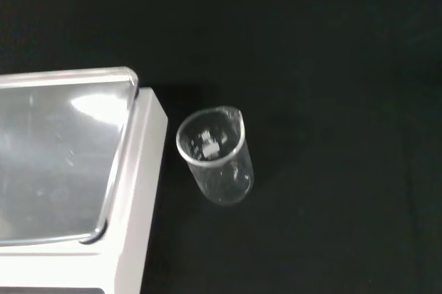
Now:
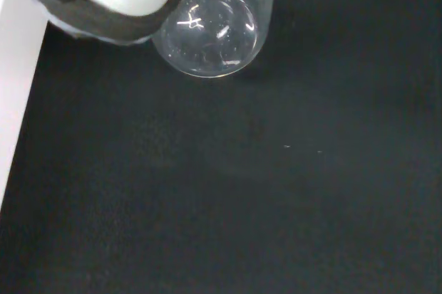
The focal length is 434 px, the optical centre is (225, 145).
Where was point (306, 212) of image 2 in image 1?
[319, 251]
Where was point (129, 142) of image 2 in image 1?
[209, 219]
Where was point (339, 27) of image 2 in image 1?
[333, 130]
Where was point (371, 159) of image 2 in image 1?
[360, 212]
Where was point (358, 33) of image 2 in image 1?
[346, 131]
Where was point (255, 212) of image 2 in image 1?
[286, 253]
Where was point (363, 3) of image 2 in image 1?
[348, 111]
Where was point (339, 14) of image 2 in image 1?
[332, 121]
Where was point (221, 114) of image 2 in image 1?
[261, 196]
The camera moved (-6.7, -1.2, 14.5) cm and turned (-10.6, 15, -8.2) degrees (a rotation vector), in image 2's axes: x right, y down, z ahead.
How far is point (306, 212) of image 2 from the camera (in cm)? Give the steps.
Match in image 1: (319, 251)
Lens distortion: small
Without the rotation = (319, 251) rotated by (10.6, -15, 8.2) degrees = (193, 171)
Parallax in x = 193 - 306 = -113 px
Pixels from centre = 193 - 225 = -32 px
Depth = (focal length * move right - pixels from centre * move ahead) / parallax = (434 * (-6.7) - (-32) * 14.5) / (-113) = (-2907.8 - (-464)) / (-113) = -2443.8 / (-113) = 21.6 cm
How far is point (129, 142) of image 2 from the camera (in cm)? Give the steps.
Match in image 1: (209, 219)
Lens distortion: small
Without the rotation = (209, 219) rotated by (10.6, -15, 8.2) degrees = (87, 128)
Parallax in x = 87 - 129 = -42 px
Pixels from centre = 87 - 225 = -138 px
Depth = (focal length * move right - pixels from centre * move ahead) / parallax = (434 * (-6.7) - (-138) * 14.5) / (-42) = (-2907.8 - (-2001)) / (-42) = -906.8 / (-42) = 21.6 cm
